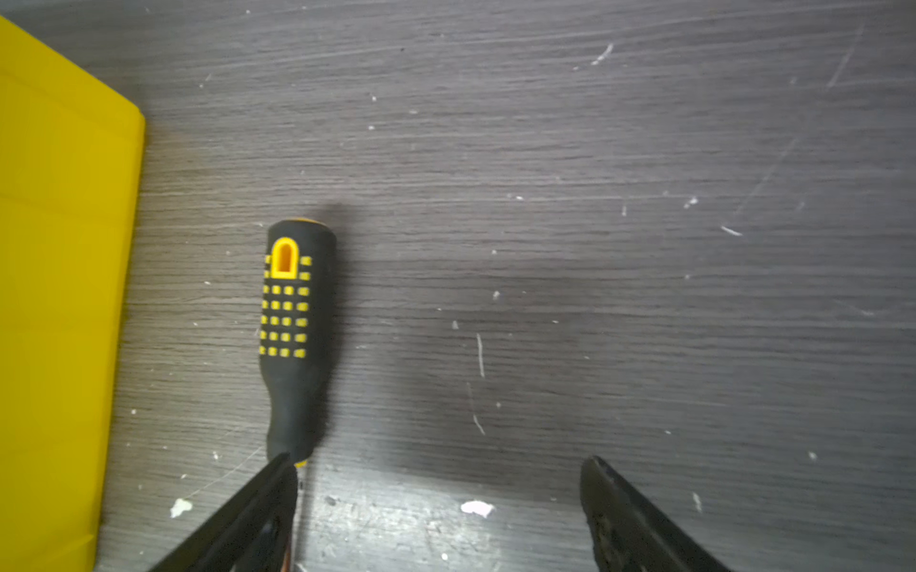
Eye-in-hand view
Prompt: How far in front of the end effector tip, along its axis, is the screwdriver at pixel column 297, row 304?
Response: 45 millimeters

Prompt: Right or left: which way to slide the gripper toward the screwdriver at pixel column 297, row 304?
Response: left

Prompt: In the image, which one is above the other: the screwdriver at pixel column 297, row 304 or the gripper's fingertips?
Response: the screwdriver at pixel column 297, row 304

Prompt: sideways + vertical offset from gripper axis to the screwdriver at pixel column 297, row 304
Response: left 55 millimeters, then up 26 millimeters

